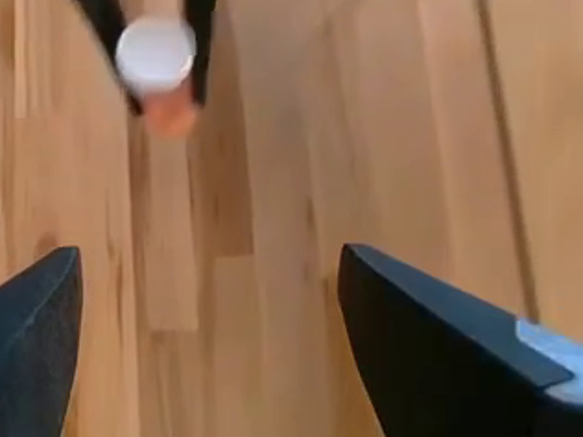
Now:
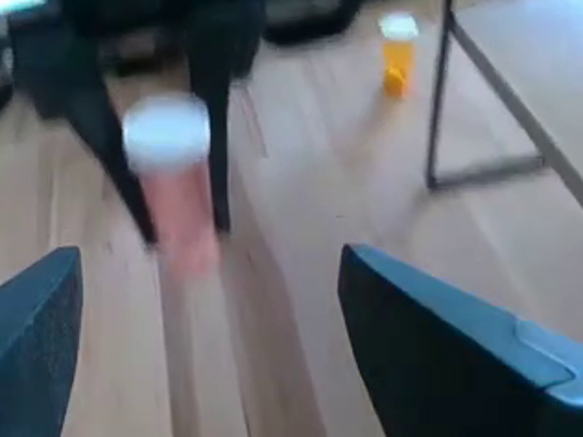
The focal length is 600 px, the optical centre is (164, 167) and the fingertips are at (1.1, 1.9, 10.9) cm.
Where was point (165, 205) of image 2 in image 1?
[148, 103]
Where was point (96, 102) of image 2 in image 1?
out of view
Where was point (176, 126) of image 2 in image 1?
[168, 58]
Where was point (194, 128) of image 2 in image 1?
[183, 58]
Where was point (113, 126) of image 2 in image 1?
[103, 8]
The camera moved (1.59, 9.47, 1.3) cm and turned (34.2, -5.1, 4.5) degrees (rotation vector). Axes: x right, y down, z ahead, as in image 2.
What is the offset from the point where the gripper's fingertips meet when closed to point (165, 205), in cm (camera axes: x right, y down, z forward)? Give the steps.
Match in image 1: (148, 103)
Lens distortion: small
Without the rotation = (148, 103) rotated by (-34.2, 5.1, -4.5) degrees = (215, 487)
Disparity in y = 487 - 205 = 282 px
Pixels from centre = 487 - 167 = 320 px
Depth = (focal length × move down - pixels from centre × move ahead) / disparity = (600 × 9.47 - 320 × 1.3) / 282 = (5682 - 416) / 282 = 5266 / 282 = 18.7 cm
Right of the camera = (x - centre x) × depth / focal length = (165 - 164) × 18.7 / 600 = 0.0 cm
Down from the camera = (y - centre y) × depth / focal length = (205 - 167) × 18.7 / 600 = 1.2 cm
Offset = (right, down, depth) - fingertips = (0.0, 1.2, 18.7) - (1.1, 1.9, 10.9) = (-1.1, -0.7, 7.8) cm
Would closing now pinch that exact spot? no
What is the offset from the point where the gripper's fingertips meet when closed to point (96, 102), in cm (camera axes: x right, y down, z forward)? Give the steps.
Match in image 1: out of view, so can't triangulate
Depth ≈ 21.0 cm
Right of the camera = (x - centre x) × depth / focal length = (96 - 164) × 21.0 / 600 = -2.4 cm
Down from the camera = (y - centre y) × depth / focal length = (102 - 167) × 21.0 / 600 = -2.3 cm
Offset = (right, down, depth) - fingertips = (-2.4, -2.3, 21.0) - (1.1, 1.9, 10.9) = (-3.5, -4.2, 10.1) cm
Would closing now pinch that exact spot? no
